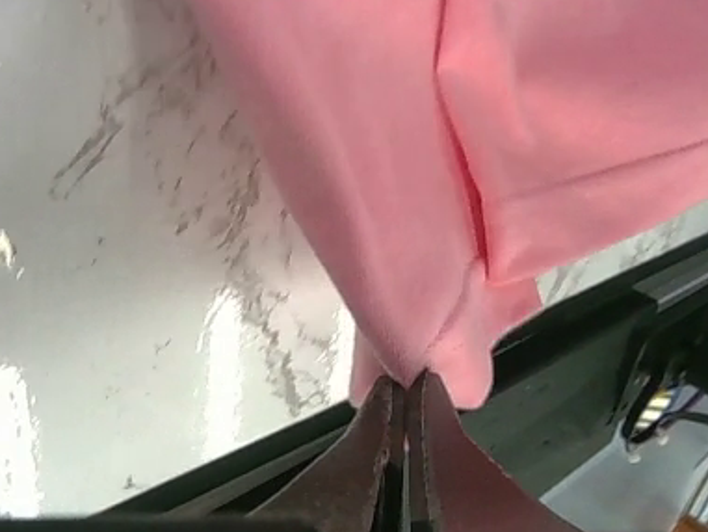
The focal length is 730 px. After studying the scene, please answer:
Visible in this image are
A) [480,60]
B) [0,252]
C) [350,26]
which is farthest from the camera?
[480,60]

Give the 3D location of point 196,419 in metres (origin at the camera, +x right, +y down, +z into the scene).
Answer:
(-0.042, 0.041, 0.198)

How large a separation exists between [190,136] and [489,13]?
0.281 feet

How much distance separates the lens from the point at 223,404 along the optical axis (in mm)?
203

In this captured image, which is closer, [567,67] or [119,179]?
[119,179]

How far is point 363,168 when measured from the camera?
168mm

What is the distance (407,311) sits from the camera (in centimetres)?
15.6

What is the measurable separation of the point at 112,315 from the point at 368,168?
66mm

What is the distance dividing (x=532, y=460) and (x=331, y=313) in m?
0.22

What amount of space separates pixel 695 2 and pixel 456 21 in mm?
100

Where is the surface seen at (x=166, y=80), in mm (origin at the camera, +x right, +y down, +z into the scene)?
(-36, -36, 147)

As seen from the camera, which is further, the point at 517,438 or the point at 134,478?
the point at 517,438

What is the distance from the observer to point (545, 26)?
0.679 ft

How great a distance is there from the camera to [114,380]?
0.567 feet

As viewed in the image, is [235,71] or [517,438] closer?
[235,71]

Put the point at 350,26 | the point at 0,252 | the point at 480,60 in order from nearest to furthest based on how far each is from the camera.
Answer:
the point at 0,252 < the point at 350,26 < the point at 480,60

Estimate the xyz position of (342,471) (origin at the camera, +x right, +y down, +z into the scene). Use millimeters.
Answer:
(-1, 26, 91)

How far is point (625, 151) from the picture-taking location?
209 millimetres

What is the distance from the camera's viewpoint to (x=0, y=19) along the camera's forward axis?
123 millimetres

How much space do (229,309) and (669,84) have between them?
0.471 ft

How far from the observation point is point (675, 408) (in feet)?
1.63

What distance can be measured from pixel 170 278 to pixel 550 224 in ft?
0.34

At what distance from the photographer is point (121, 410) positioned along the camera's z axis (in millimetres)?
178
